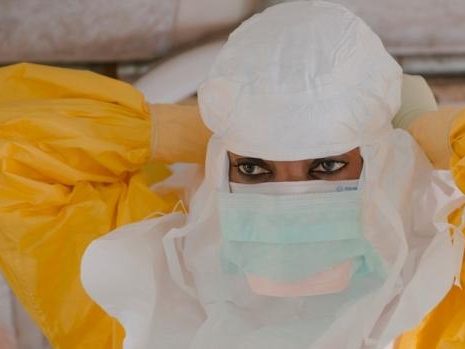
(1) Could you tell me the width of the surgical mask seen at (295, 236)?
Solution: about 15.0 centimetres
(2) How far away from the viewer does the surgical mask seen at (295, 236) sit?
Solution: about 145.8 centimetres
